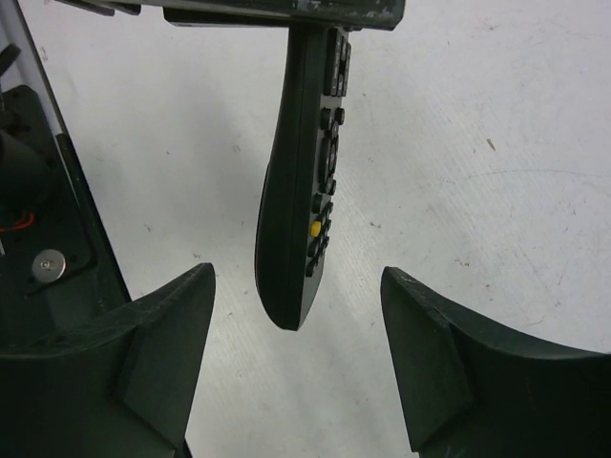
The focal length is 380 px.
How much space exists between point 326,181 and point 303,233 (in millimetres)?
22

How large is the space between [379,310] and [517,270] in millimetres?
120

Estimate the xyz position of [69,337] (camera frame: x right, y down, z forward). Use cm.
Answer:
(-4.9, 2.3, 7.8)

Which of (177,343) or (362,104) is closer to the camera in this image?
(177,343)

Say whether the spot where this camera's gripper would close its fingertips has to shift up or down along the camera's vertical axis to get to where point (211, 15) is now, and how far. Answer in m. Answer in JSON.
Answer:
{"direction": "up", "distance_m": 0.096}

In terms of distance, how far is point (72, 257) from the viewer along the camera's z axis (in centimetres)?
32.4

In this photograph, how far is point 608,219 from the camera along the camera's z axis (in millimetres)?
316

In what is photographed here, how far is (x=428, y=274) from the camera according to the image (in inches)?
12.30

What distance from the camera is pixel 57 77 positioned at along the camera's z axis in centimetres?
37.6

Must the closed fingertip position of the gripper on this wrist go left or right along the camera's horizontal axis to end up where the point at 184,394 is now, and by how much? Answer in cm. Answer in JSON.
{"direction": "left", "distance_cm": 3.3}

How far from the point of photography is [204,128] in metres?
0.35

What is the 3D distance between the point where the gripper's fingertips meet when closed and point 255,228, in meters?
0.18

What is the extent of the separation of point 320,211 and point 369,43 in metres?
0.30

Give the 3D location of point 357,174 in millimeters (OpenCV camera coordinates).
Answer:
(48, -48, 336)

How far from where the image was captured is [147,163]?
1.145 ft

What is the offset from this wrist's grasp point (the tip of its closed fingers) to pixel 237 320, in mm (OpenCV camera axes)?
(-52, 58, 163)

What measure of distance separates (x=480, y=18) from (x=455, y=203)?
0.20 m

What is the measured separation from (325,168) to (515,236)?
0.843 ft

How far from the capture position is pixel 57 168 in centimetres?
34.4

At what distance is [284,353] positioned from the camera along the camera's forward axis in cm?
30.4

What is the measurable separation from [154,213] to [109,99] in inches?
5.12

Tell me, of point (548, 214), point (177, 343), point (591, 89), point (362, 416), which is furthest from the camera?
point (591, 89)

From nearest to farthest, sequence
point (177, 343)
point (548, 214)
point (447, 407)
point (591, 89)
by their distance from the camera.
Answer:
point (447, 407)
point (177, 343)
point (548, 214)
point (591, 89)

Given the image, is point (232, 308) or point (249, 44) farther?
point (249, 44)

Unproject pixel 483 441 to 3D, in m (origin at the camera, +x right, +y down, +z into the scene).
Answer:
(0.034, 0.041, 0.071)

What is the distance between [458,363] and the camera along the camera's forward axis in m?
0.08

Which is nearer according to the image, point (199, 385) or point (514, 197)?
point (199, 385)
